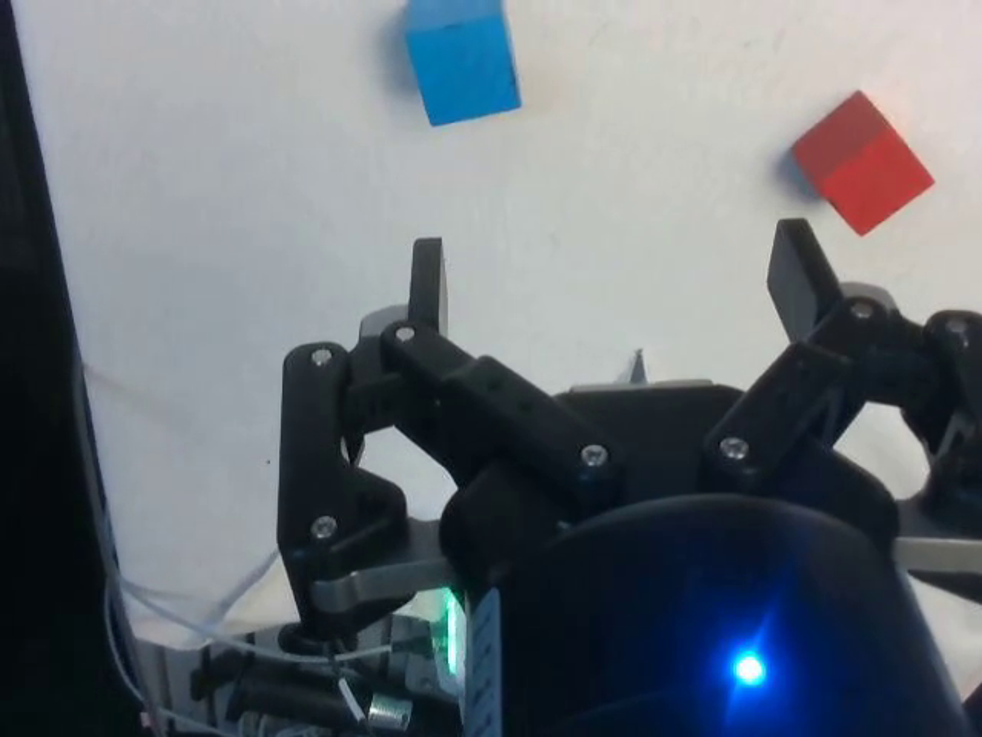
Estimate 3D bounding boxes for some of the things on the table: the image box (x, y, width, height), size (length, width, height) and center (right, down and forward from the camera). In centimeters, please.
- red cube: [793, 92, 141, 143]; [5.1, 4.8, 5.0]; [20.8, -11.8, 53.6] cm

